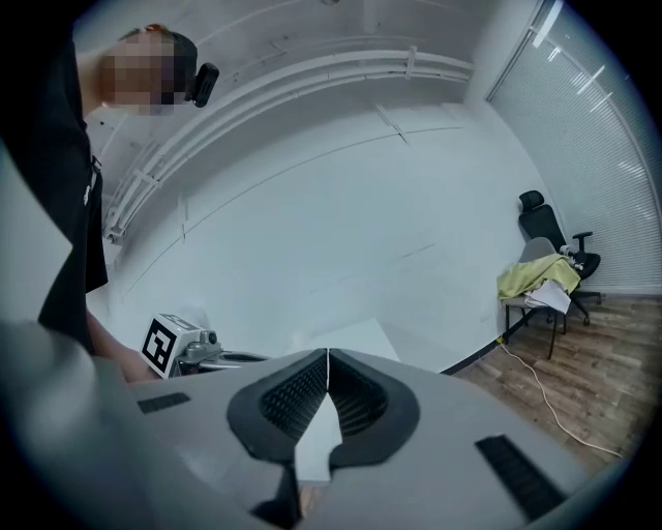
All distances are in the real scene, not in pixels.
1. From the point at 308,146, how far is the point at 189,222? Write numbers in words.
one hundred forty-seven centimetres
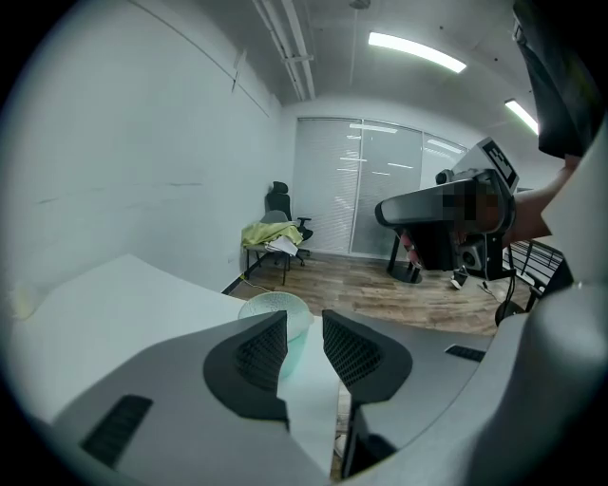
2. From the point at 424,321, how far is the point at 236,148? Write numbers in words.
two hundred forty-eight centimetres
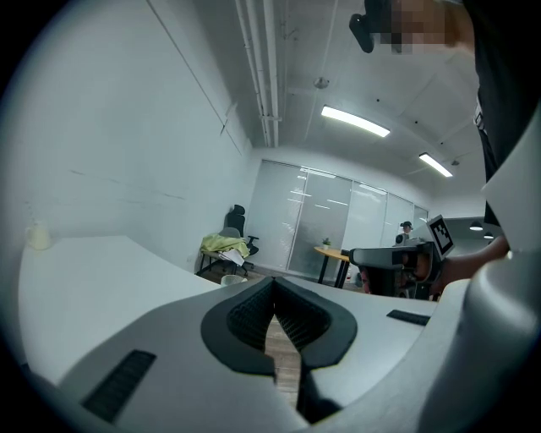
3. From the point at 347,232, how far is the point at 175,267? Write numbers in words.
two hundred ninety-three centimetres
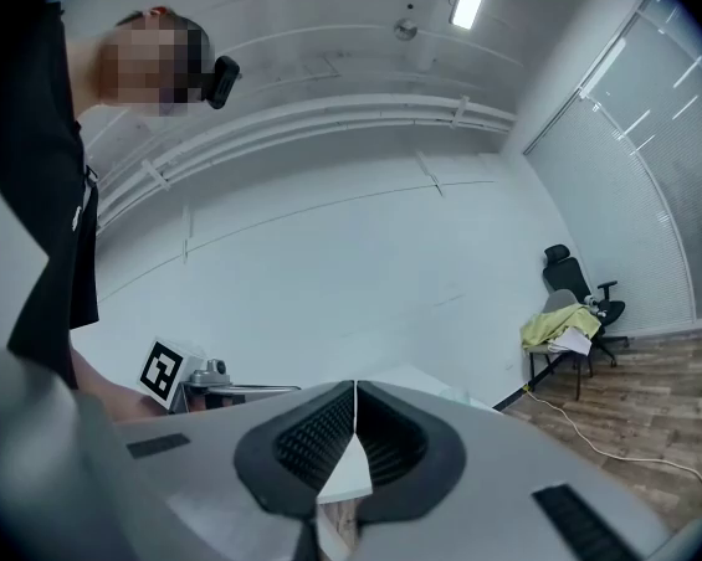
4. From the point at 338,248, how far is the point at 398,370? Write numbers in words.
ninety-five centimetres
